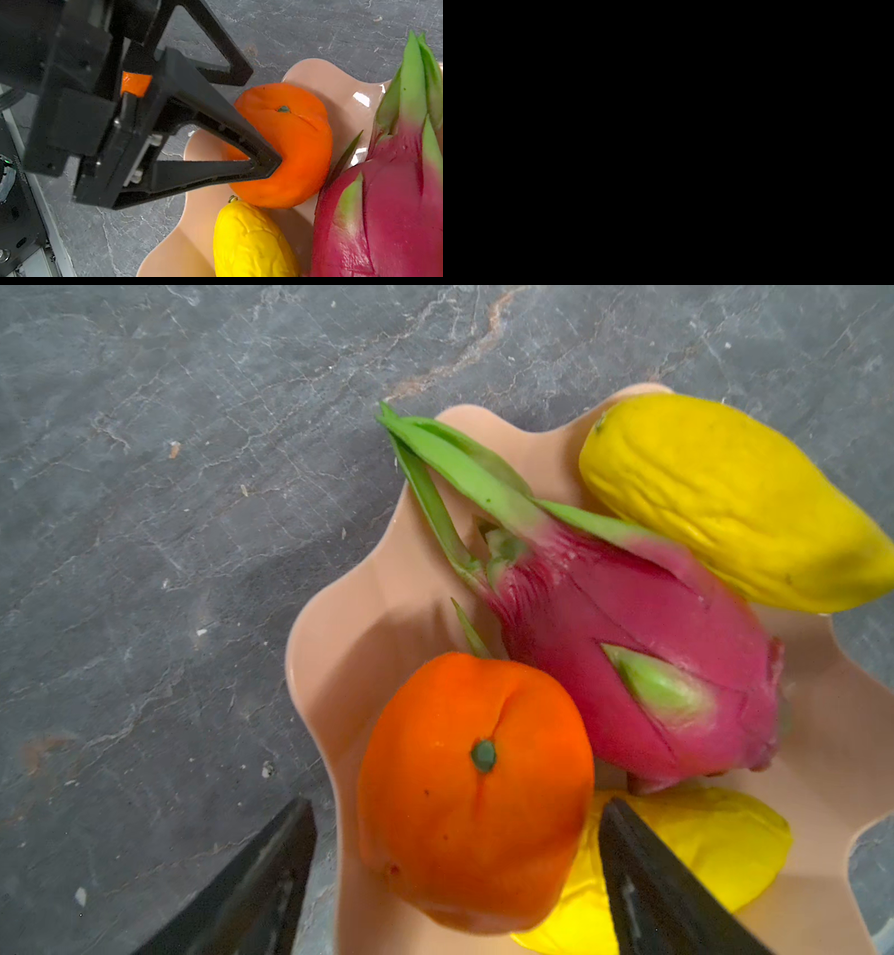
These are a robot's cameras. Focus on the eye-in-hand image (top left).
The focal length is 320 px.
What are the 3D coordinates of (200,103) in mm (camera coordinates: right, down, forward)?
(-6, -12, 122)

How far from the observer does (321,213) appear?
0.570 ft

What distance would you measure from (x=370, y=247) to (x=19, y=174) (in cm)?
37.1

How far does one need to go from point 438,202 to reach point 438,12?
0.24 m

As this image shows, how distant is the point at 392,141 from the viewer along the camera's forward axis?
0.589 ft

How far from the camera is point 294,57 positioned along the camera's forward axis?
334mm

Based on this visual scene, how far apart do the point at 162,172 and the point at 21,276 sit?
0.26 m

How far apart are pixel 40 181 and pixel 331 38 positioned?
0.34 m

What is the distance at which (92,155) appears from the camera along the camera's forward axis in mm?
134

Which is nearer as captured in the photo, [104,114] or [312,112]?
[104,114]

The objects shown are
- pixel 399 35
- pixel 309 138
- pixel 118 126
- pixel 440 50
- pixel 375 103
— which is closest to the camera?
pixel 118 126

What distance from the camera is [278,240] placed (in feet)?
0.62

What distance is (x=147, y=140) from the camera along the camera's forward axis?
12.4 centimetres

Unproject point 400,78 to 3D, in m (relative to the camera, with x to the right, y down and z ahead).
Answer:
(0.111, -0.035, 0.183)

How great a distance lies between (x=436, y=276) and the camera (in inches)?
4.98

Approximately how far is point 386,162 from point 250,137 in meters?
0.08

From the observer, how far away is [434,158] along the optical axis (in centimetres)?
14.9

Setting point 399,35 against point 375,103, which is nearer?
point 375,103

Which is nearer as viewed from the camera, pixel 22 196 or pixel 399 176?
pixel 399 176

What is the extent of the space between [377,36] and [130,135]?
28.4 cm

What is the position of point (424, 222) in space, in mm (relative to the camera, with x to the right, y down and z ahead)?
(97, 37, 134)

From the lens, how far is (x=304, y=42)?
1.112 ft

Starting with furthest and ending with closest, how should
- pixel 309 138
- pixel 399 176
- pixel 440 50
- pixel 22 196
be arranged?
pixel 22 196 → pixel 440 50 → pixel 309 138 → pixel 399 176
